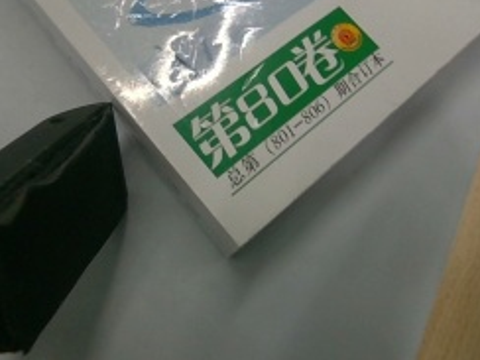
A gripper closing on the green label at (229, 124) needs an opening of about 1.6cm.
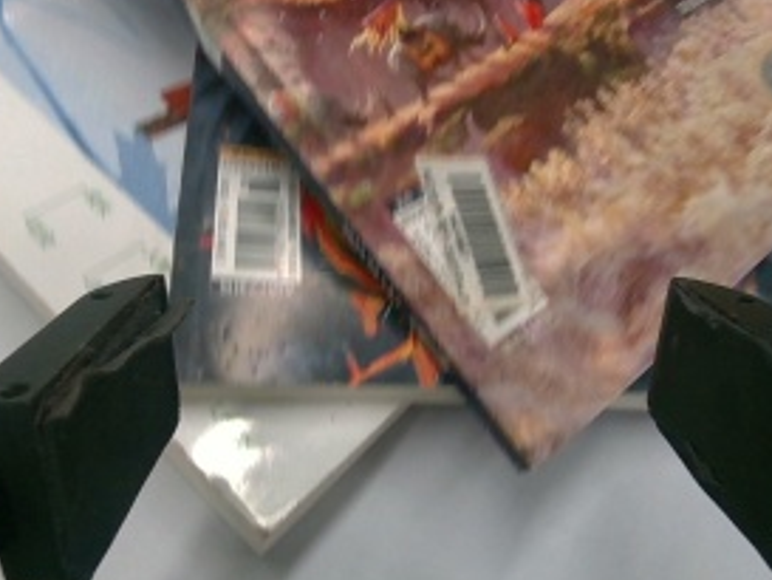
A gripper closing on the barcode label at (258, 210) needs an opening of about 1.9cm.
